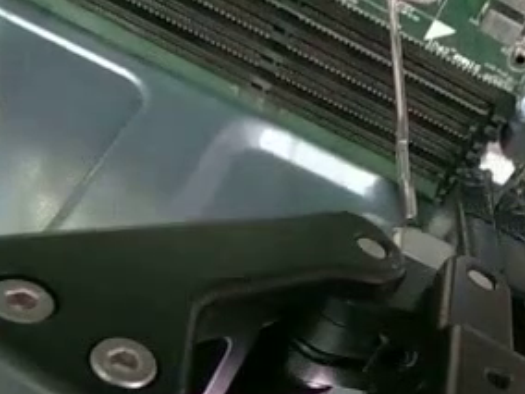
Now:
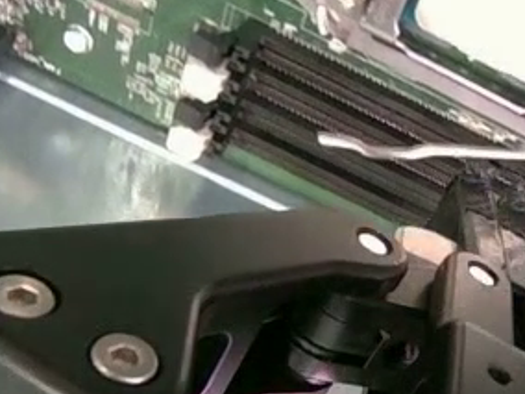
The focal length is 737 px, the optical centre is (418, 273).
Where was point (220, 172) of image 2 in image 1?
[20, 14]
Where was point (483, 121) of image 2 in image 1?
out of view
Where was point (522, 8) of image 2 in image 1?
out of view
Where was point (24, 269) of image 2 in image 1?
on the gripper
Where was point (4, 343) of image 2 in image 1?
on the gripper
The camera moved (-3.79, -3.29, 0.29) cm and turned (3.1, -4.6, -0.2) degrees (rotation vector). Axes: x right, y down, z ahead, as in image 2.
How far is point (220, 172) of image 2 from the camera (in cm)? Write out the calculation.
Match in image 1: (20, 14)
Lens distortion: too large to triangulate
Estimated depth ~ 21.6 cm
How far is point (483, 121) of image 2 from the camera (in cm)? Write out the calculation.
Match in image 1: out of view, so can't triangulate
Estimated depth ~ 19.2 cm
